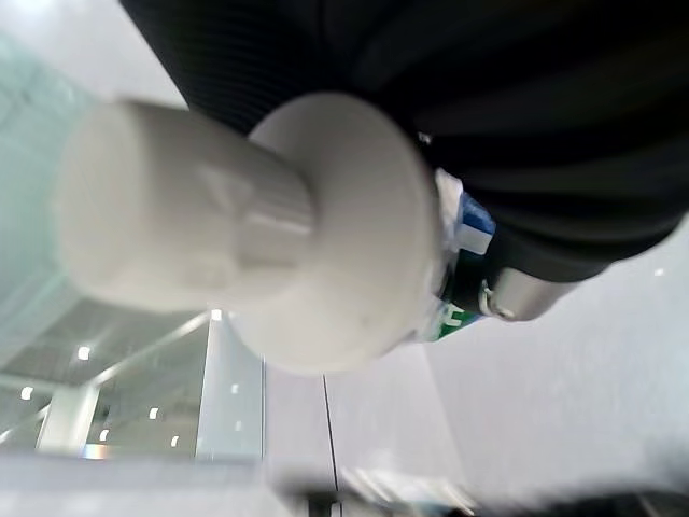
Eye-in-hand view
> Quick one: the spot at <275, 318> or the spot at <118, 225>, which is farther out from the camera? Tell me briefly.
The spot at <275, 318> is more distant.
> Which of the spot at <290, 289> and the spot at <582, 271> is the camera farther from? Tell me briefly.
The spot at <582, 271>.
> How far from the camera would you say the spot at <613, 248> is? Tell me briefly.
2.6 inches or so.
> Distance from camera: which is greater, the spot at <654, 457> or the spot at <462, 208>? Tell me briefly.
Farther: the spot at <654, 457>
